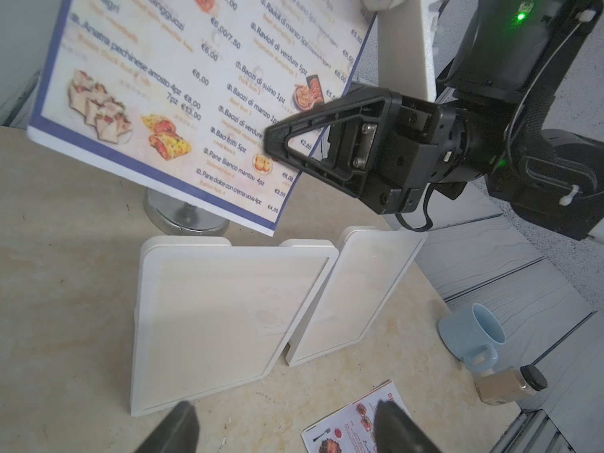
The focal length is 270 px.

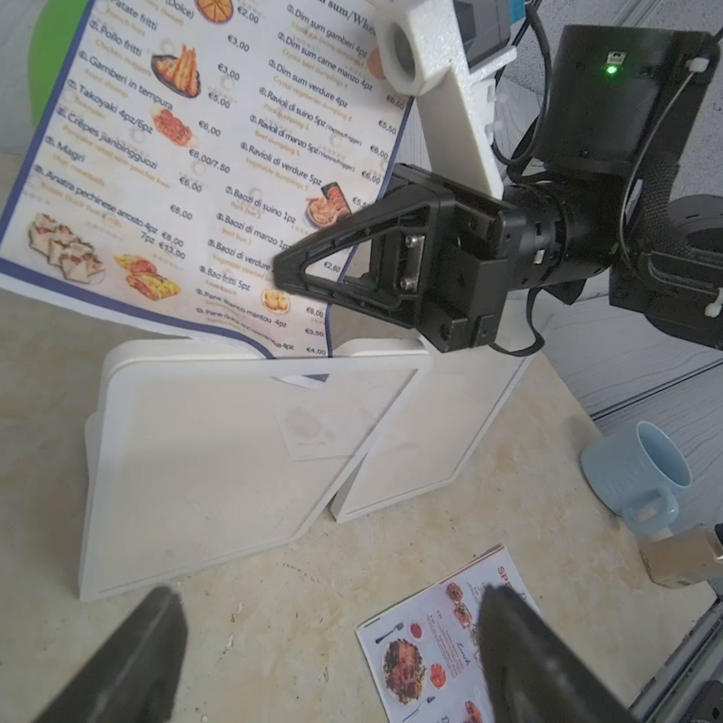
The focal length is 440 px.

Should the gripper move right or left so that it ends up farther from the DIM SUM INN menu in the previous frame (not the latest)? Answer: right
